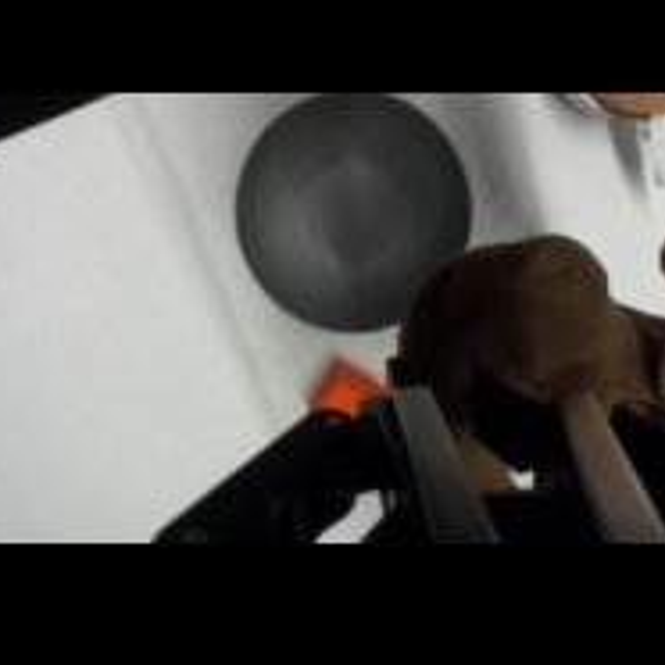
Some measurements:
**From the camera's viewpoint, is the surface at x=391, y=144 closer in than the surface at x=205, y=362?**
yes

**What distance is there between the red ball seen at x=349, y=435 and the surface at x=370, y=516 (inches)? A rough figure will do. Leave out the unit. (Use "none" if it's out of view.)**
none

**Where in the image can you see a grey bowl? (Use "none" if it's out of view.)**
x=352, y=209

